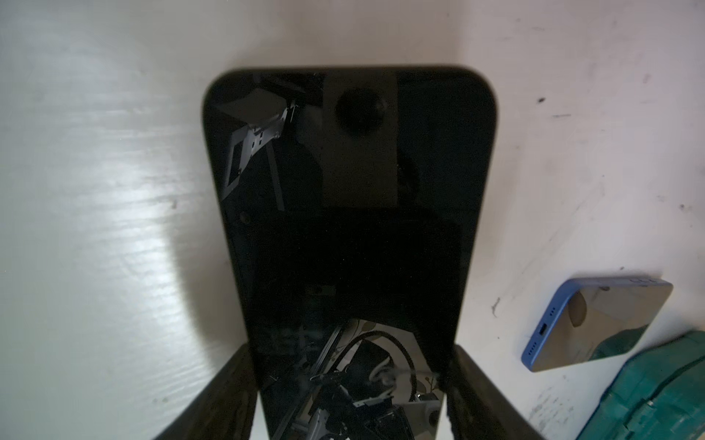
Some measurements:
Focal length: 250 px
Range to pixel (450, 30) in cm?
7.7
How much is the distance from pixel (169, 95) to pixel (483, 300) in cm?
15.6
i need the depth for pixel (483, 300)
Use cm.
13.6
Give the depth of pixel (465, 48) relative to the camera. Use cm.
8.0
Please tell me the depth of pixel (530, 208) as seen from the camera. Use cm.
12.1
